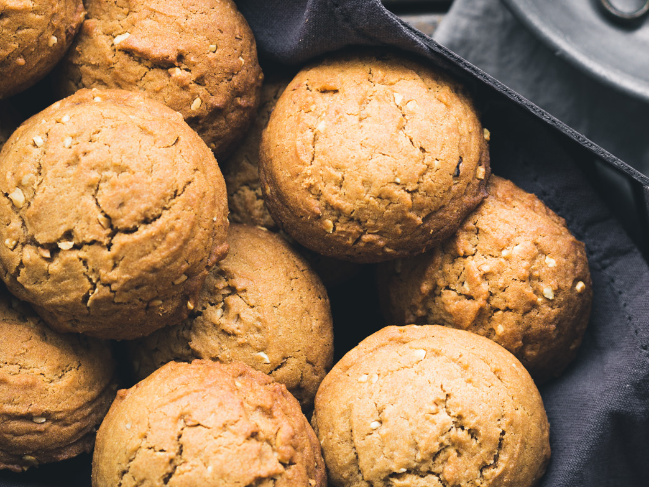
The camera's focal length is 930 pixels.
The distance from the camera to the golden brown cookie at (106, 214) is 9 inches.
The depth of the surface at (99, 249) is 9 inches.
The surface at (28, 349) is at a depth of 10 inches.
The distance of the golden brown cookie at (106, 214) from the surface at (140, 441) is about 2 inches.
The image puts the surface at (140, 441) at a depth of 9 inches.
